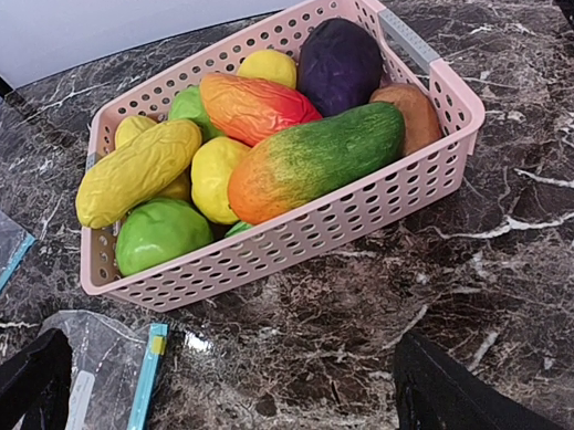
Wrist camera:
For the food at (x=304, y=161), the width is 4.3 cm.
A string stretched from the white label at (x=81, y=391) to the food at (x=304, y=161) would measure 25.2 cm.
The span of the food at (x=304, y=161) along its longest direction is 11.8 cm.
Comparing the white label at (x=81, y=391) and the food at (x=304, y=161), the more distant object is the white label.
